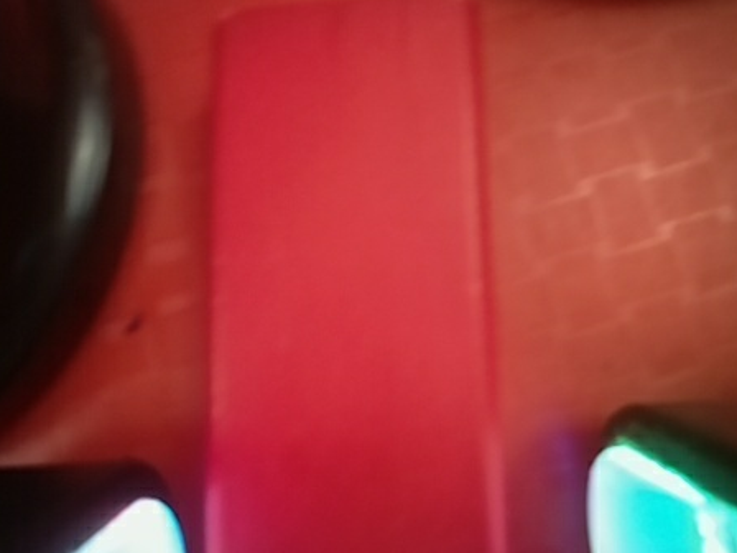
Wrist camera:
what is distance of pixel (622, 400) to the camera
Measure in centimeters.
6.0

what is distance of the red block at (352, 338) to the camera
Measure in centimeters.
5.3

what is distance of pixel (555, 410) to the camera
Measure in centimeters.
6.0

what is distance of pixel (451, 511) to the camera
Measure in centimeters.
5.0

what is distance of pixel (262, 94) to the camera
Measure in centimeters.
5.8

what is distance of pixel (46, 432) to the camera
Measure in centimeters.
6.3

